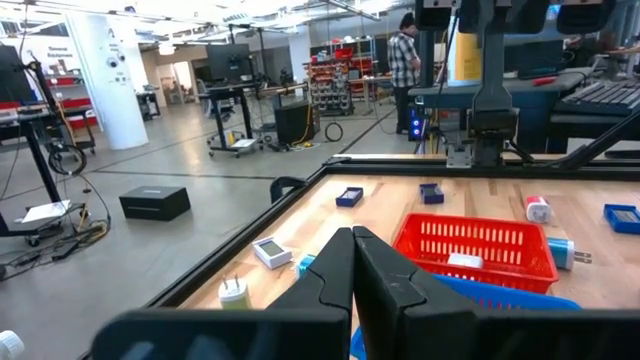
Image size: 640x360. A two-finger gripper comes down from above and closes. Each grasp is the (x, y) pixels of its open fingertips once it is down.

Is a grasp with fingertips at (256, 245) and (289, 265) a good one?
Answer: Yes

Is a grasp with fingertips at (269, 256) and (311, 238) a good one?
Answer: No

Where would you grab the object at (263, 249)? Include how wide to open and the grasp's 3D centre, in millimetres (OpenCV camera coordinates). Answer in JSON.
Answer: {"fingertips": [[247, 264], [292, 245]], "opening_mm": 71, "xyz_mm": [-76, 104, 470]}

